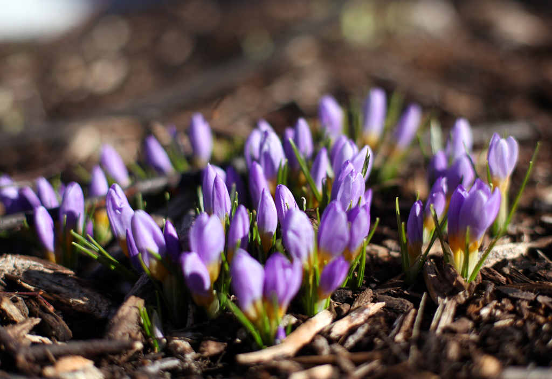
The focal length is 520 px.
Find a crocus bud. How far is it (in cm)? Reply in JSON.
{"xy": [470, 221], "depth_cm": 28.5}
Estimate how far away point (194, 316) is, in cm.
29.9
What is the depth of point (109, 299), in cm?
31.5
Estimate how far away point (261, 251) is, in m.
0.303
